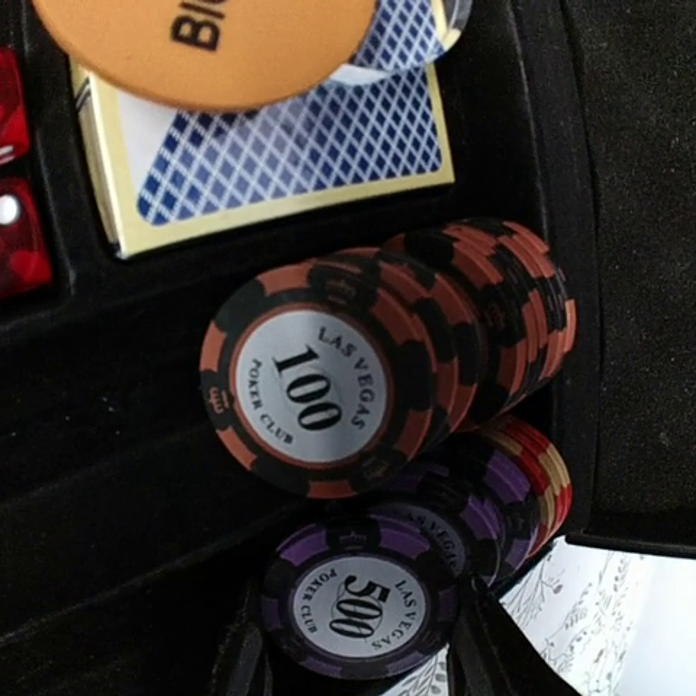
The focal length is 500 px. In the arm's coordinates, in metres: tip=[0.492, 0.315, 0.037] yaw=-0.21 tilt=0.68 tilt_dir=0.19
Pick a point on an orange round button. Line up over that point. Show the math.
Orange round button: pixel (195, 54)
Where the gripper would land: (359, 597)
Error right in the image ~ -0.031 m
Error up in the image ~ 0.093 m
Image right, in the arm's axes = (cos(yaw), sin(yaw)) = (cos(-0.21), sin(-0.21)) = (0.978, -0.208)
Image up, in the arm's axes = (-sin(yaw), cos(yaw)) = (0.208, 0.978)
Move = error right * image right + error up * image up = -0.031 * (0.978, -0.208) + 0.093 * (0.208, 0.978) = (-0.011, 0.097) m
New position = tip + move = (0.492, 0.315) + (-0.011, 0.097) = (0.481, 0.412) m
Length of the move = sqrt((-0.011)**2 + 0.097**2) = 0.098 m
Already lined up (within 0.02 m)? 0.098 >= 0.02, so no
